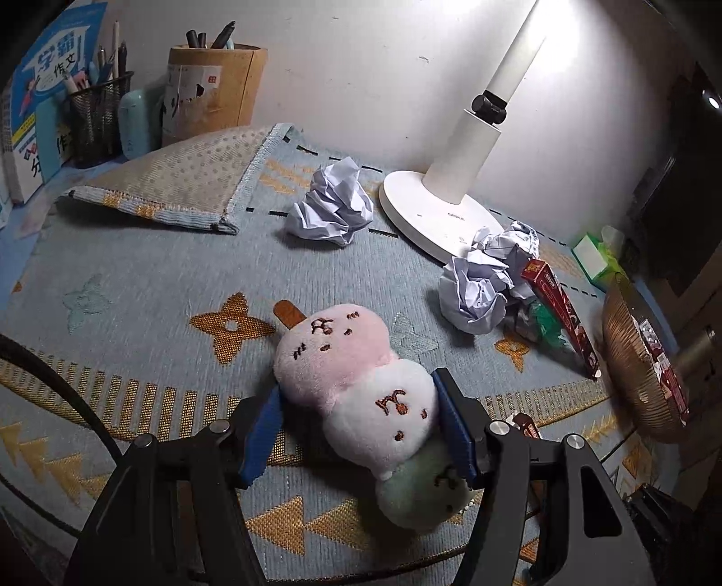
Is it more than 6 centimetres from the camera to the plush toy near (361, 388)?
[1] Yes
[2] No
[1] Yes
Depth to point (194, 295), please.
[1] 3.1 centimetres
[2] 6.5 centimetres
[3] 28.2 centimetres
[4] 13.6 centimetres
[4] 13.6 centimetres
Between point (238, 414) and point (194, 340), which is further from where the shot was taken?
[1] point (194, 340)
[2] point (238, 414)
[1] point (194, 340)
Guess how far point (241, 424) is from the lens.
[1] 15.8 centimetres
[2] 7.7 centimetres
[2] 7.7 centimetres
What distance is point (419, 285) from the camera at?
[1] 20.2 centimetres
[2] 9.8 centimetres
[1] 20.2 centimetres
